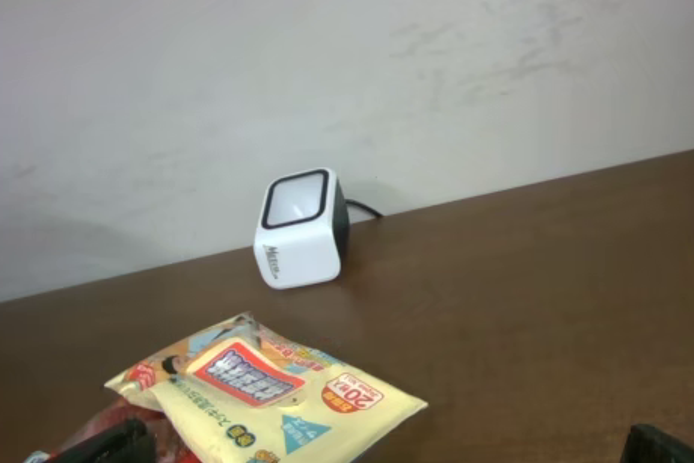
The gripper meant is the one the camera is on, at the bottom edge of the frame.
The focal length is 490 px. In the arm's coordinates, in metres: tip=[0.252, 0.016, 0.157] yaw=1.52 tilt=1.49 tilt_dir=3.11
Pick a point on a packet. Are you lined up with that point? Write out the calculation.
Packet: at (276, 412)
Going straight down, the gripper lands: below the picture
Error right in the picture ≈ -0.105 m
Error up in the picture ≈ 0.156 m
Picture right, in the arm's axes = (cos(yaw), sin(yaw)) = (cos(1.52), sin(1.52)) = (0.051, 0.999)
Picture up, in the arm's axes = (-sin(yaw), cos(yaw)) = (-0.999, 0.051)
Move = error right × picture right + error up × picture up = -0.105 × (0.051, 0.999) + 0.156 × (-0.999, 0.051) = (-0.161, -0.097) m
Target = tip + move = (0.252, 0.016) + (-0.161, -0.097) = (0.091, -0.081) m
Length of the move = √((-0.161)² + (-0.097)²) = 0.188 m
Lined up (within 0.02 m)? 0.188 ≥ 0.02, so no
